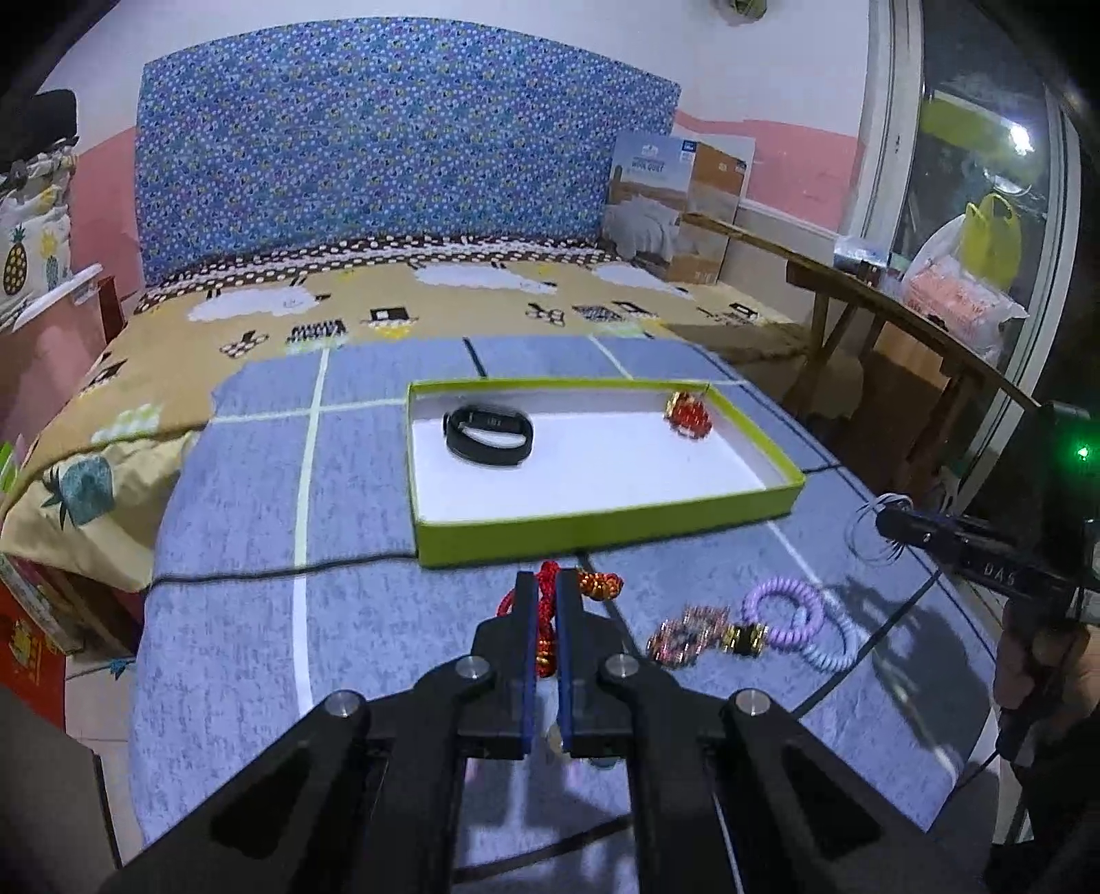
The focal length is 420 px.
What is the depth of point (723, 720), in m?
0.061
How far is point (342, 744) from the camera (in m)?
0.051
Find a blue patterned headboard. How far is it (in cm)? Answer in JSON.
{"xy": [399, 138], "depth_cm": 95.3}
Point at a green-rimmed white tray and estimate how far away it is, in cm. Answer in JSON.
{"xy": [606, 527], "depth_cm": 23.3}
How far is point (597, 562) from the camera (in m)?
0.238
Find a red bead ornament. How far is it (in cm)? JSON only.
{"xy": [688, 415], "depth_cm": 36.0}
